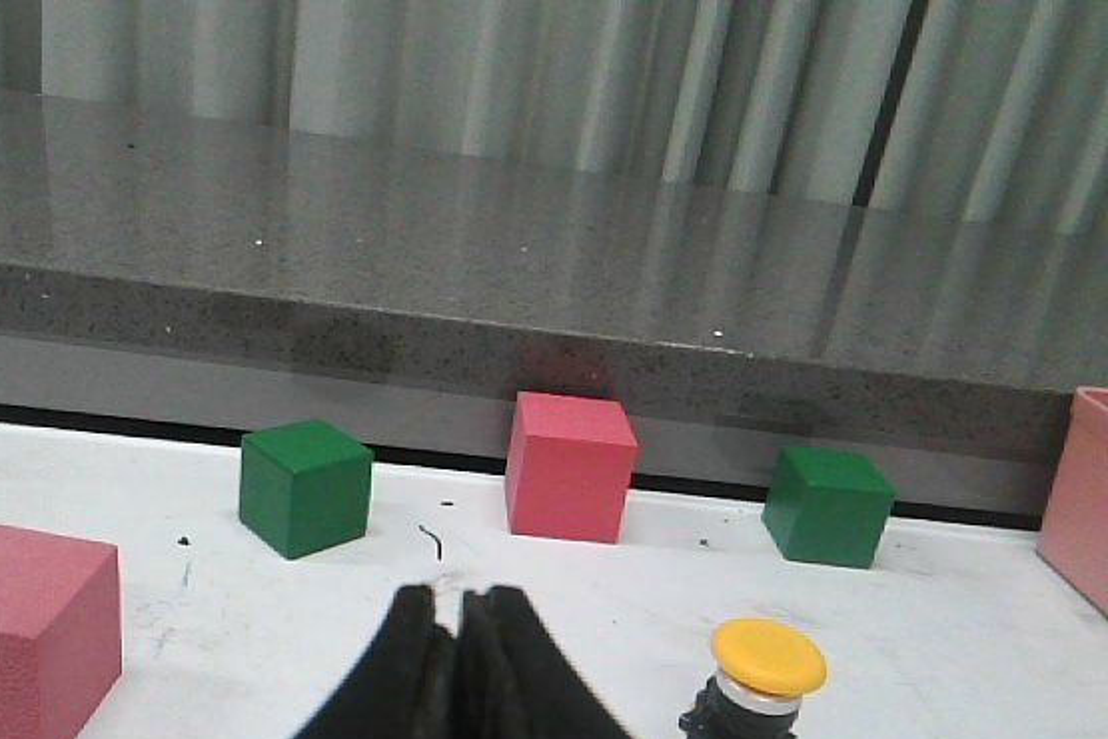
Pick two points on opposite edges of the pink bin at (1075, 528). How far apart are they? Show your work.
Physical span ≈ 10.1 cm
Edges: (1073, 404), (1073, 584)
Apparent span = 584 - 404 = 180 px
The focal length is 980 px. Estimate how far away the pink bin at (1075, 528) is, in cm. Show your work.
Depth = focal length * physical span / apparent span = 980 * 10.1 / 180 = 55.0 cm
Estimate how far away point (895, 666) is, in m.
0.459
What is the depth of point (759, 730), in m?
0.326
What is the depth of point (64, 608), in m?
0.324
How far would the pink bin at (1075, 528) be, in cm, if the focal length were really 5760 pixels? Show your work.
Depth = focal length * physical span / apparent span = 5760 * 10.1 / 180 = 323.2 cm
